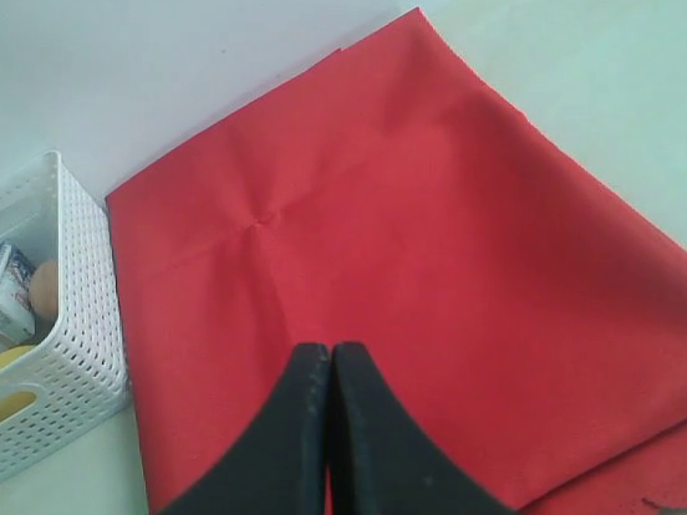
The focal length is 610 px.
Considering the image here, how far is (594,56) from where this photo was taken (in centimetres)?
43.6

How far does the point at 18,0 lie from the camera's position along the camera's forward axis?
0.413 metres

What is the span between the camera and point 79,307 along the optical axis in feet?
1.264

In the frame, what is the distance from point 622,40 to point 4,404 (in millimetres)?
471

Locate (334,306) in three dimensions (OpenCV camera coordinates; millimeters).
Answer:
(-6, 30, 380)

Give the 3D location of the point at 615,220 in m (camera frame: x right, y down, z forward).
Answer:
(0.140, -0.019, 0.321)

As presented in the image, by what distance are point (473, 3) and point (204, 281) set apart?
0.337m

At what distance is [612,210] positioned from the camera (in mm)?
325

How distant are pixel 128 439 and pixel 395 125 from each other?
283mm

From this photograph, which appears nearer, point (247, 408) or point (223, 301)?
point (247, 408)

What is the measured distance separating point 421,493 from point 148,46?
0.469 m

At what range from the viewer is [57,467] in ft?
1.339

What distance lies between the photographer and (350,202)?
428mm

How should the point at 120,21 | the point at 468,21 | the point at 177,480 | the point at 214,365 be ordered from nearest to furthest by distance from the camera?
the point at 177,480, the point at 214,365, the point at 120,21, the point at 468,21

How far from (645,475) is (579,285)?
0.093m

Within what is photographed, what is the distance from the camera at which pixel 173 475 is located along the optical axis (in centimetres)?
34.6

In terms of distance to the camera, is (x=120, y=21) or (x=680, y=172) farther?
(x=120, y=21)

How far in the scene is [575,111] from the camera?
0.411 metres

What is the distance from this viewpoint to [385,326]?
358mm

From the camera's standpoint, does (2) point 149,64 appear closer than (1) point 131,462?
No

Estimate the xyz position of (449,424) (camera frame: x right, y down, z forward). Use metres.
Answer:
(0.051, 0.081, 0.307)

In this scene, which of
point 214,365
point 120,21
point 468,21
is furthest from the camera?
point 468,21

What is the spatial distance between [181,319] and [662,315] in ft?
0.940
